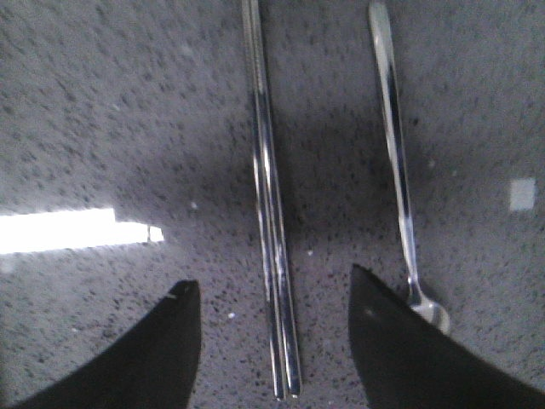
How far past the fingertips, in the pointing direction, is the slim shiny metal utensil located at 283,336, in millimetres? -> Approx. 65 mm.
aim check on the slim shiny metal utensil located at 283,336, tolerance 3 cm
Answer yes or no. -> No.
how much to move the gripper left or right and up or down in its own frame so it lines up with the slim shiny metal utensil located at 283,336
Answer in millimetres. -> Right 3 mm, then down 62 mm.
